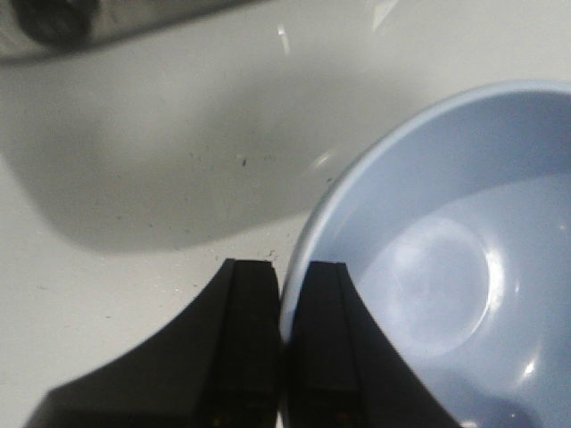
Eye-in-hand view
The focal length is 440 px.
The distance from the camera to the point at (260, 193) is 209 mm.
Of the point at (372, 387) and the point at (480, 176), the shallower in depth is the point at (372, 387).
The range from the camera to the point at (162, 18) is 203 mm.
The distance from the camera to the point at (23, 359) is 213 mm.
